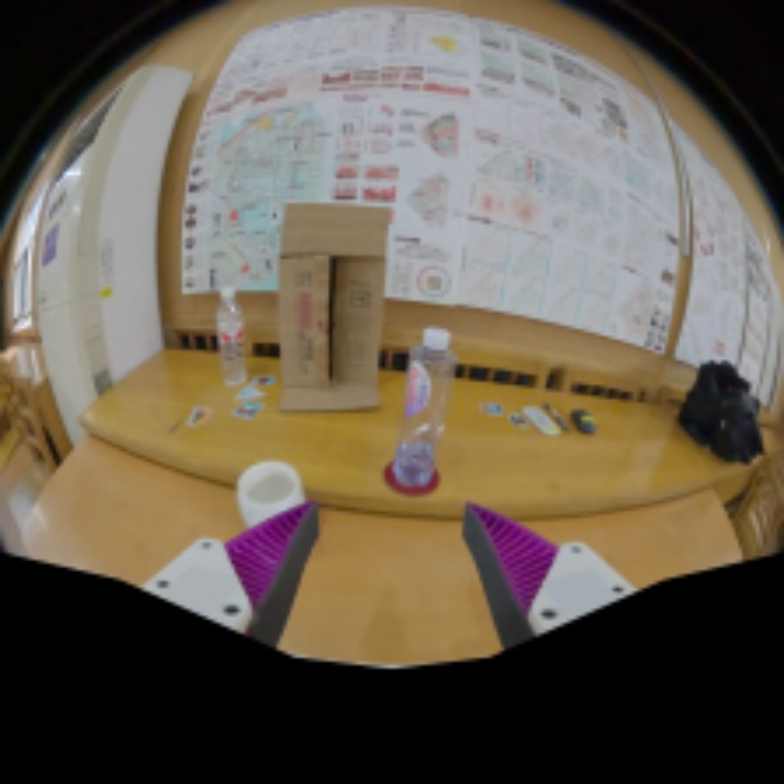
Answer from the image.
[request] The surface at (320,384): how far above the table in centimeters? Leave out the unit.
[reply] 6.4
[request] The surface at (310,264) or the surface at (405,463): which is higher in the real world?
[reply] surface at (310,264)
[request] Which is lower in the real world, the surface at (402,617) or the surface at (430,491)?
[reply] surface at (402,617)
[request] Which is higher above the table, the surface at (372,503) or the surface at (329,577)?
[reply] surface at (372,503)
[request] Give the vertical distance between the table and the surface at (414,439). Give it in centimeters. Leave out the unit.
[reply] 13.4
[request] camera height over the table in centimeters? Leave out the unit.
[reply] 39.0
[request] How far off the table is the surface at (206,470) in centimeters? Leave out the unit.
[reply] 3.0
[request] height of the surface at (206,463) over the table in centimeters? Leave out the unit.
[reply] 4.2
